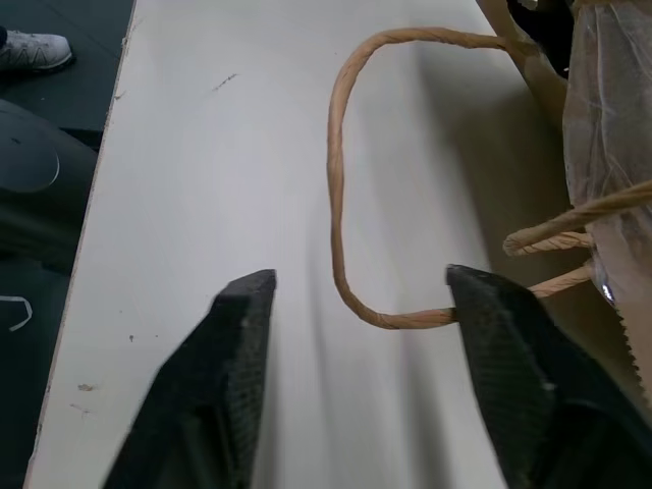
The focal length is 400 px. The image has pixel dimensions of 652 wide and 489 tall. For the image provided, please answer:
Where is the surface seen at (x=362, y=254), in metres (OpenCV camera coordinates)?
(0.016, 0.003, 0.153)

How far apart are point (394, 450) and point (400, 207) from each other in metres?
0.091

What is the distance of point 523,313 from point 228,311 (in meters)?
0.054

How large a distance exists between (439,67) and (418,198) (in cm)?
8.1

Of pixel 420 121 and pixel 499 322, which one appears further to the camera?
pixel 420 121

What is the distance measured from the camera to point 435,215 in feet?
0.554

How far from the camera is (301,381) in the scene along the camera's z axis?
131 millimetres

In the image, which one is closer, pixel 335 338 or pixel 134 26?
pixel 335 338

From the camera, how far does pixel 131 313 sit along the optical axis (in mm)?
134

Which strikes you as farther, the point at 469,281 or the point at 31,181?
the point at 31,181

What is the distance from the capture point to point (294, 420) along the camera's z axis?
126 millimetres

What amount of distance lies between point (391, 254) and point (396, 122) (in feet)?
0.223

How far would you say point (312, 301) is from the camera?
0.143m

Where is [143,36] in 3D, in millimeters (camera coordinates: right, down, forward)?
(-82, -98, 186)

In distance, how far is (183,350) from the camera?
6.8 centimetres

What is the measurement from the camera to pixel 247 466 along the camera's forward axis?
0.071 metres

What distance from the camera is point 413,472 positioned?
12.5cm

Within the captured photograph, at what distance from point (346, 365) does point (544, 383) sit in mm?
81

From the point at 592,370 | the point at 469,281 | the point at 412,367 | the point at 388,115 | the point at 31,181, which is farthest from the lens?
the point at 31,181

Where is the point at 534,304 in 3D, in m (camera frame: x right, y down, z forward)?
(0.039, 0.011, 0.074)

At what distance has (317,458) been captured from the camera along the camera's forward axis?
12.3 cm

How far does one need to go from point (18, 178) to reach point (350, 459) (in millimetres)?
282

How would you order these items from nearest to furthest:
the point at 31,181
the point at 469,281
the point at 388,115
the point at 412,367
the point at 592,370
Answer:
1. the point at 592,370
2. the point at 469,281
3. the point at 412,367
4. the point at 388,115
5. the point at 31,181
